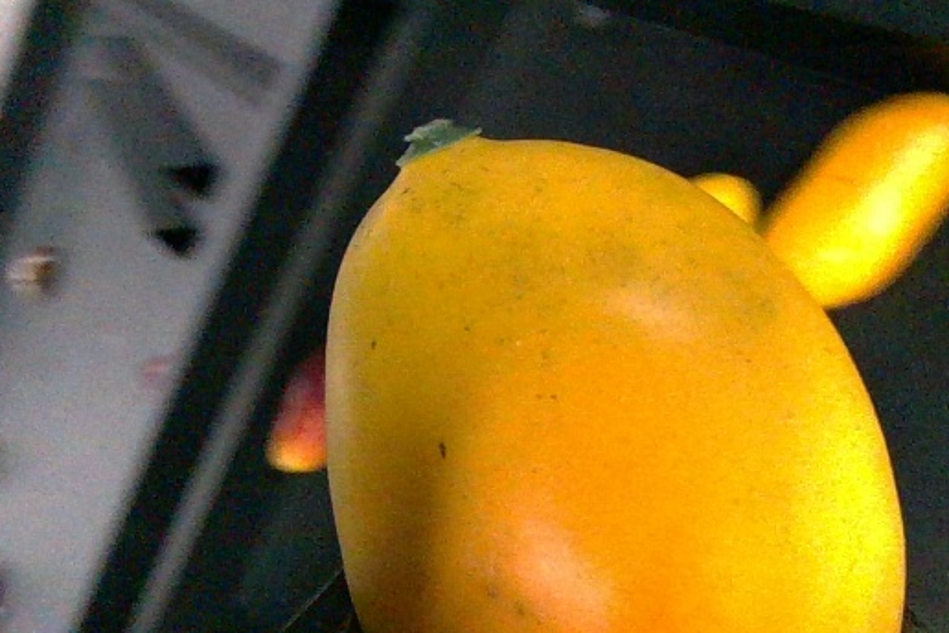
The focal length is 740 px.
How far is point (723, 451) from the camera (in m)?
0.068
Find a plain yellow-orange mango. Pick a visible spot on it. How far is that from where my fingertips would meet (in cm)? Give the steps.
Where the fingertips would meet: at (620, 565), depth: about 10.0 cm
Plain yellow-orange mango: at (618, 505), depth: about 6.7 cm
Ahead = object depth - fingertip depth = 6.7 - 10.0 = -3.3 cm
Right of the fingertips: about -0.3 cm
Down from the fingertips: about -1.3 cm
Distance = sqrt(ahead^2 + right^2 + down^2) = sqrt((-3.3)^2 + (-0.3)^2 + (-1.3)^2) = 3.6 cm
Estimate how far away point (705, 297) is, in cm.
7.2
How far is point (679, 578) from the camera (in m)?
0.067
